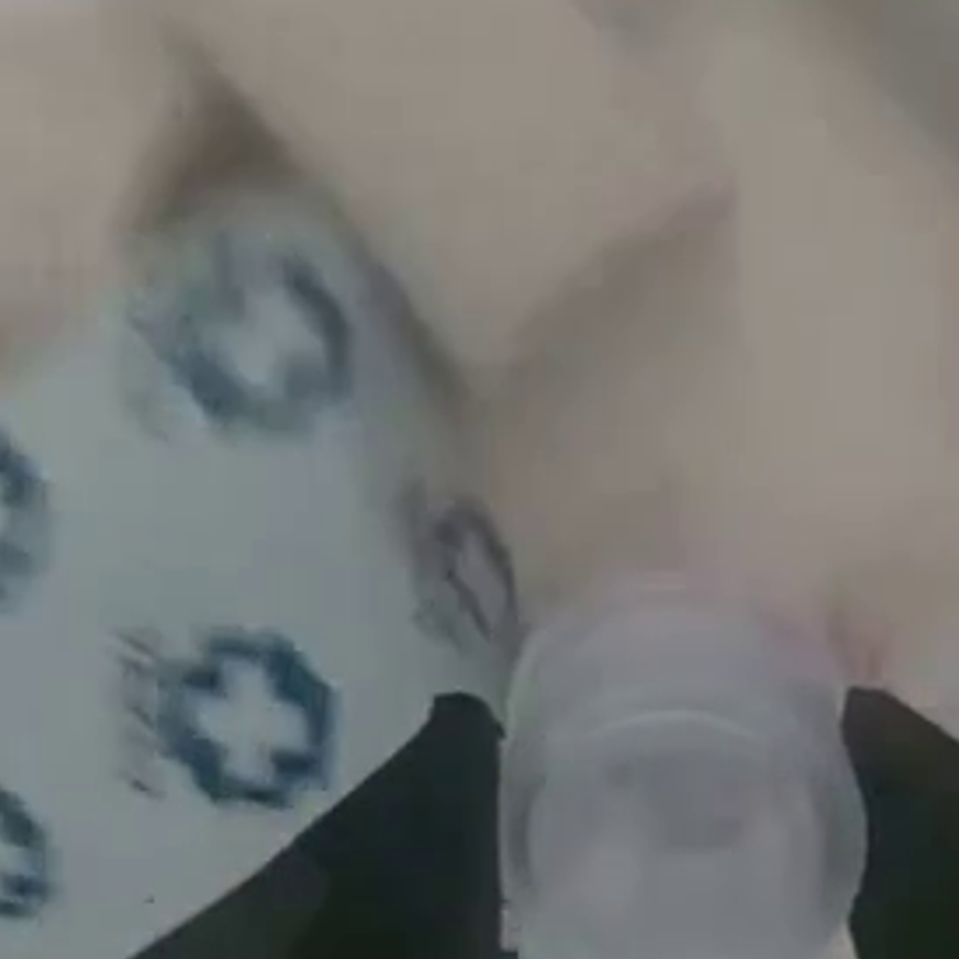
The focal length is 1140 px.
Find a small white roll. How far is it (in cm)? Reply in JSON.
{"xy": [449, 96], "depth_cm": 14.3}
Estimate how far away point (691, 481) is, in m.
0.188
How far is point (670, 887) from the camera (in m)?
0.093
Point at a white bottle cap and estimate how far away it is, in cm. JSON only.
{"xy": [680, 806], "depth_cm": 9.2}
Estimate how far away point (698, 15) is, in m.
0.159
